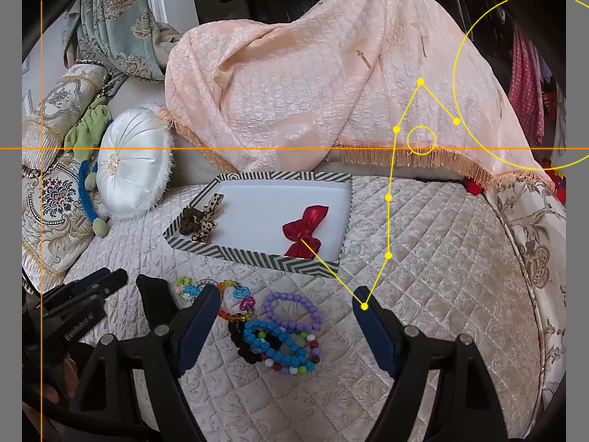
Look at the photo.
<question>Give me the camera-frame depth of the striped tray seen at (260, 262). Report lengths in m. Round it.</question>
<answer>0.30 metres</answer>
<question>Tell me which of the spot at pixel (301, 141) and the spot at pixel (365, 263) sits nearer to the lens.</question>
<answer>the spot at pixel (365, 263)</answer>
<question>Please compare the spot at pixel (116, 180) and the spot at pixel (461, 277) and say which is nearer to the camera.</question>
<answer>the spot at pixel (461, 277)</answer>
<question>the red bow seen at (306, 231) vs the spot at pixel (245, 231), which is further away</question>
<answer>the spot at pixel (245, 231)</answer>
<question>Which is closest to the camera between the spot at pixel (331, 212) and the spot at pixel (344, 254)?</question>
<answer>the spot at pixel (344, 254)</answer>
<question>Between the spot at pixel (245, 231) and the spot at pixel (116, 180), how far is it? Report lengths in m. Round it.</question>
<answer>0.48 metres</answer>
